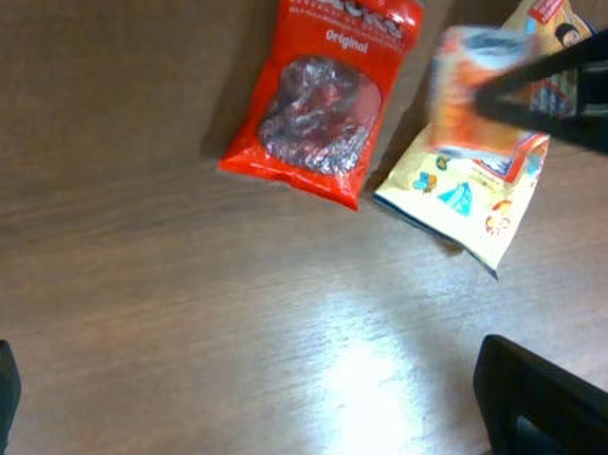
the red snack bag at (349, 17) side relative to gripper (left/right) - Right
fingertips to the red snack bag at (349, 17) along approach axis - 26.3 cm
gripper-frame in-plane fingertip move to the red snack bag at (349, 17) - Right: 6.7 cm, then up: 4.4 cm
